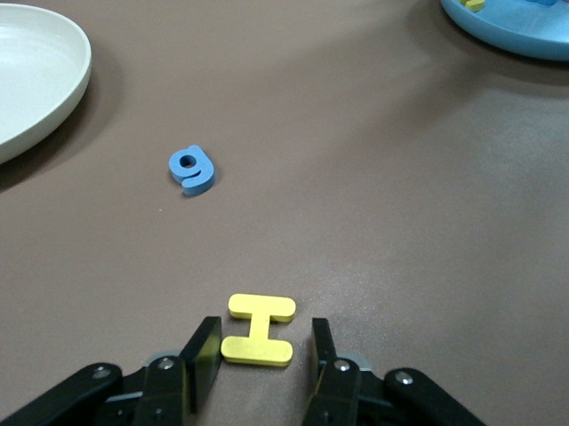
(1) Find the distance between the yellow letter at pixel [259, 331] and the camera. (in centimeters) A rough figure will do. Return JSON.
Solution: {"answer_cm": 15}
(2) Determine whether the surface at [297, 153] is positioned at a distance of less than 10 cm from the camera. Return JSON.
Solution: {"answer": false}
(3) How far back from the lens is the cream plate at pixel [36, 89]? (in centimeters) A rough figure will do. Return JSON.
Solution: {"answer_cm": 26}
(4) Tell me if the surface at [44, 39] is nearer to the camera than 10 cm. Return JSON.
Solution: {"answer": false}
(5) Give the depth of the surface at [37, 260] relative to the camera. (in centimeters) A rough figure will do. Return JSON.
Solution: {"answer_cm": 18}
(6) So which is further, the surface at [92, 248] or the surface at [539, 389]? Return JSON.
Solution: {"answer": "surface at [92, 248]"}
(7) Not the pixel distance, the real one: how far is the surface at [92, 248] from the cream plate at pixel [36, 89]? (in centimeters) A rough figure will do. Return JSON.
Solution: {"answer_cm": 16}
